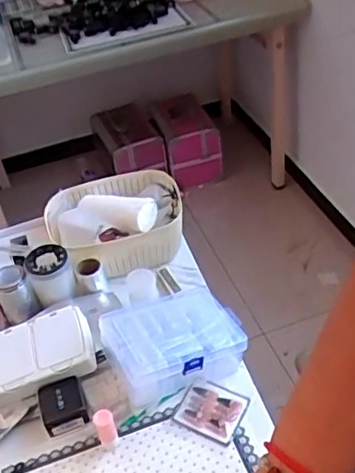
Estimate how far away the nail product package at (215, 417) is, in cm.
71.6
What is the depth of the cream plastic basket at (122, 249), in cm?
94.0
